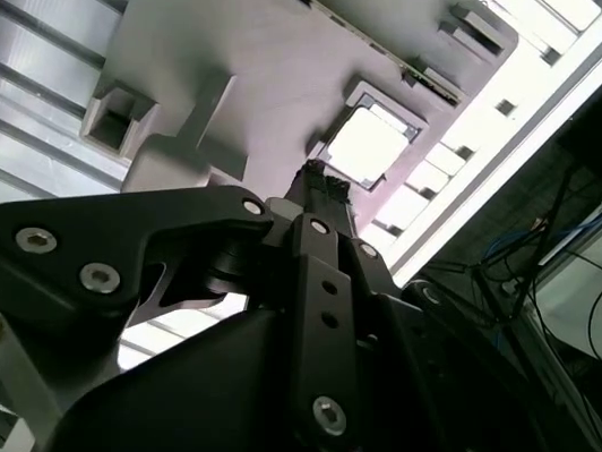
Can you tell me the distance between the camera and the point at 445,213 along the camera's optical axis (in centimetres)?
35.9

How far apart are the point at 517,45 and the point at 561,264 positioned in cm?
117.5

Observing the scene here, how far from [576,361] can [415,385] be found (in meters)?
1.77

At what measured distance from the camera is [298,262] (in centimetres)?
9.9

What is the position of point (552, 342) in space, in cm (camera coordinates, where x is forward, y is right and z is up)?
(146.6, 80.8, -37.5)

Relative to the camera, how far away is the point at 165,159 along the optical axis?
0.17m

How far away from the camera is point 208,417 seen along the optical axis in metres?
0.06

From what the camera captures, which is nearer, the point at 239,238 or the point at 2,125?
the point at 239,238

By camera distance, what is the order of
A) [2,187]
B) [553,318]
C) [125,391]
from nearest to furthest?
1. [125,391]
2. [2,187]
3. [553,318]

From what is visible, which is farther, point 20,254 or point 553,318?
point 553,318

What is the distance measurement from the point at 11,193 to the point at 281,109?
0.22 meters

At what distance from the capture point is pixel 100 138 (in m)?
0.28

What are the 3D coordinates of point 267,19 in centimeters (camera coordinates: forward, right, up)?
(27.3, -2.1, 12.6)

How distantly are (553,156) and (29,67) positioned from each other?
1296 mm

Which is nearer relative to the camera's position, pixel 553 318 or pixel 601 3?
pixel 601 3

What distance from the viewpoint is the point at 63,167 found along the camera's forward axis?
0.33 m

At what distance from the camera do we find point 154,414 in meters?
0.06

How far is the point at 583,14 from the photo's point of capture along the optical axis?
0.931 ft

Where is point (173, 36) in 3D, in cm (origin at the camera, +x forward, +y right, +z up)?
(27.7, -8.0, 11.8)

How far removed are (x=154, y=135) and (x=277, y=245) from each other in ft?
0.30

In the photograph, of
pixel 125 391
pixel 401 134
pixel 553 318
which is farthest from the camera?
pixel 553 318

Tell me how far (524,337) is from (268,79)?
3.460 ft

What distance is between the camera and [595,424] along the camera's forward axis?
1037 mm
